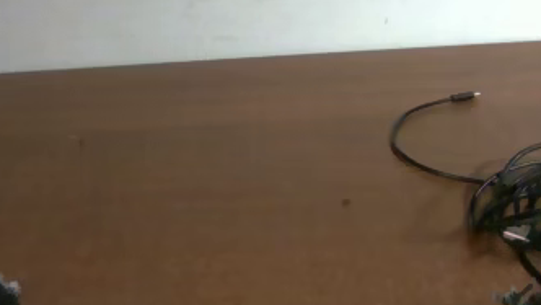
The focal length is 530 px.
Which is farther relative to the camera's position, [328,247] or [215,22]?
[215,22]

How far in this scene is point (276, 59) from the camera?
0.62 metres

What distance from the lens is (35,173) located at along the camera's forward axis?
444 millimetres

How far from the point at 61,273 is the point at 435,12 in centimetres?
47.8

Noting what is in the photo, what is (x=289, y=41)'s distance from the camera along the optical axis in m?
0.62

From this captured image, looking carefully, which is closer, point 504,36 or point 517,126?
point 517,126

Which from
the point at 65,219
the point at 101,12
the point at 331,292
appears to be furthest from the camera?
the point at 101,12

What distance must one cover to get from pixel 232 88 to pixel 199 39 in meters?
0.10

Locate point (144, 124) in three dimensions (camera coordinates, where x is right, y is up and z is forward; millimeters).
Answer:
(-120, 27, 504)

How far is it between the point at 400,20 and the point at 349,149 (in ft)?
0.77

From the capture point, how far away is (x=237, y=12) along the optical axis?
0.60 metres

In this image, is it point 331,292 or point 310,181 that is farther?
point 310,181

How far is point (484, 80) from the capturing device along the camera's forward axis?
1.777 ft

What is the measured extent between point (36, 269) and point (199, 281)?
0.360ft

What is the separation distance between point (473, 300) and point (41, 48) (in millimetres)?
542

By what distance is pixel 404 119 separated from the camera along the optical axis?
1.588 feet

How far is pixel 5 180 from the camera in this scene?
44.0 cm

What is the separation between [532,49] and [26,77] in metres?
0.59

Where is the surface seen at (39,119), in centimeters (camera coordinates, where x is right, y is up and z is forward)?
(-22.9, 3.3, 52.5)

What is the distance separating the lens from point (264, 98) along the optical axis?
53.5 centimetres

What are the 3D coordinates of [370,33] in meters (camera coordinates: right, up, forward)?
(0.118, 0.140, 0.615)

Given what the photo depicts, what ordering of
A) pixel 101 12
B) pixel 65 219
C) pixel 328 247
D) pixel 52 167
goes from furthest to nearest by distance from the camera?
1. pixel 101 12
2. pixel 52 167
3. pixel 65 219
4. pixel 328 247

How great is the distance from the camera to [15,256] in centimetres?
36.1
